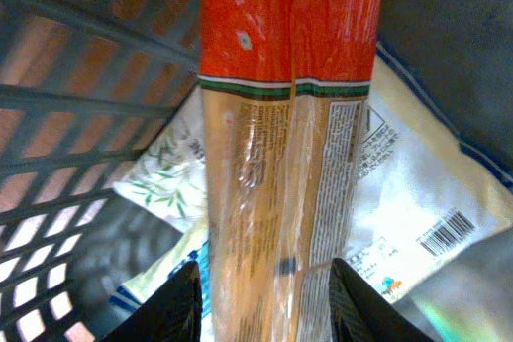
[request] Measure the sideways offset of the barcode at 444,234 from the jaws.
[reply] Right: 0.10 metres.
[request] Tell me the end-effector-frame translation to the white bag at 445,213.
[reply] Right: 0.10 metres; down: 0.03 metres; forward: 0.07 metres.
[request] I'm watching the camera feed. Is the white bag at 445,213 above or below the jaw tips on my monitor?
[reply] Above.
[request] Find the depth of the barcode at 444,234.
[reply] Approximately 0.17 metres.
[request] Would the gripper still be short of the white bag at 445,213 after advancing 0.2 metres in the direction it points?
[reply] No.
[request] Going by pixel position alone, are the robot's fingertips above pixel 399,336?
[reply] Yes.
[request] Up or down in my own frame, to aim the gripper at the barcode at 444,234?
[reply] Down.
